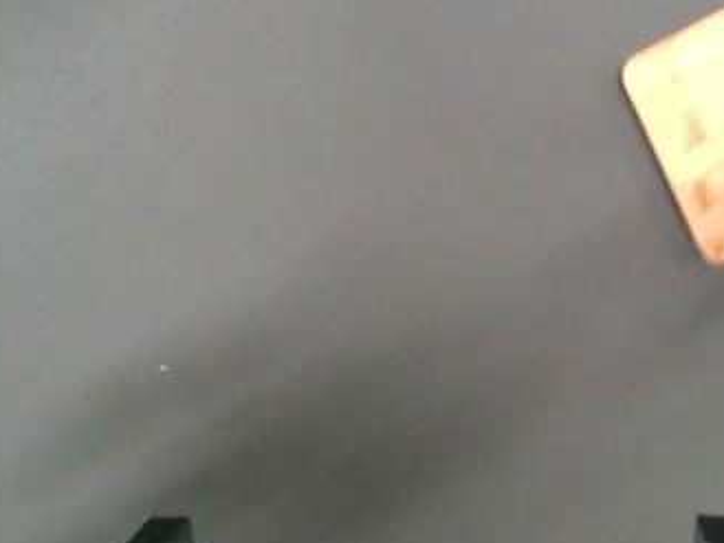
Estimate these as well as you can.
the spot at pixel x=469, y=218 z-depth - 58.4 centimetres.
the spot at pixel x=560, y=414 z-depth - 63.0 centimetres.
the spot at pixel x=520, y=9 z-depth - 53.4 centimetres.
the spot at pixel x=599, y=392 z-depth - 62.1 centimetres.
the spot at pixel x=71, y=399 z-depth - 65.6 centimetres.
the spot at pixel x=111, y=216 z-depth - 60.5 centimetres.
